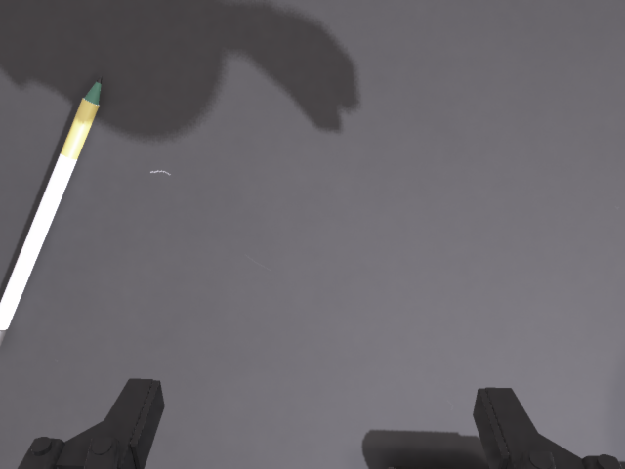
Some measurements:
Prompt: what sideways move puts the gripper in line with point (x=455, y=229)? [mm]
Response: My estimate is 58 millimeters right.

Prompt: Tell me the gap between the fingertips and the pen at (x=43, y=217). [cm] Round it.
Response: 16 centimeters in a straight line.

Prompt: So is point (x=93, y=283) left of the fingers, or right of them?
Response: I'd say left.

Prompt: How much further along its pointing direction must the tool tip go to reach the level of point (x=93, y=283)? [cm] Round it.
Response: 10 centimeters forward.

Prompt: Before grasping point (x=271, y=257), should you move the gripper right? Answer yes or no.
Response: No

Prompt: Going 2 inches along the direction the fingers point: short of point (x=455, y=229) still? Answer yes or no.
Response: Yes

